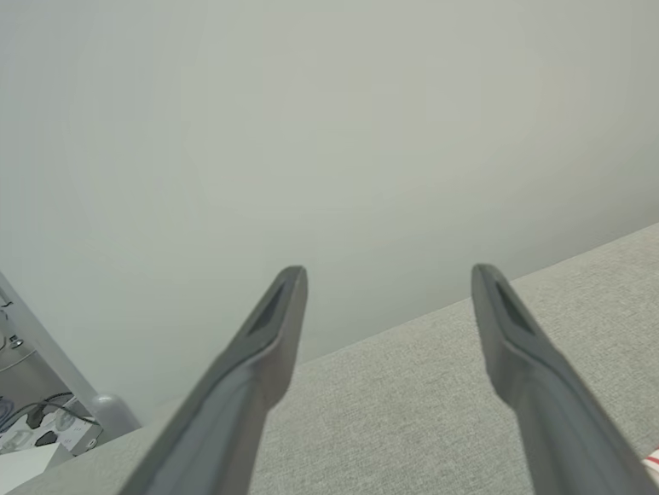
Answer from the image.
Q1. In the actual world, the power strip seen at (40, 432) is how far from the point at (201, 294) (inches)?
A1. 26.3 inches.

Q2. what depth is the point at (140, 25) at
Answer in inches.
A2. 17.2 inches.

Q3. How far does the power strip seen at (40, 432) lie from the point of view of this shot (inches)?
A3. 37.1 inches.

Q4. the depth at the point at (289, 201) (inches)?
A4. 21.6 inches.

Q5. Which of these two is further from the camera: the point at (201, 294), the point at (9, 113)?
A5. The point at (201, 294).

